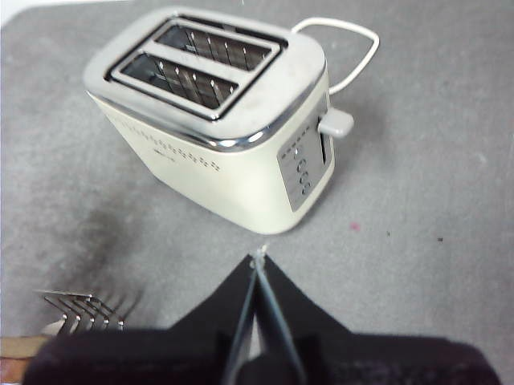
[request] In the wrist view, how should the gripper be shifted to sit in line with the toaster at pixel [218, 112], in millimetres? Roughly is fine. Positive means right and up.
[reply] [-39, +23]
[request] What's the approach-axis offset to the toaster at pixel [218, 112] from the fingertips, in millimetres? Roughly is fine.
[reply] 200
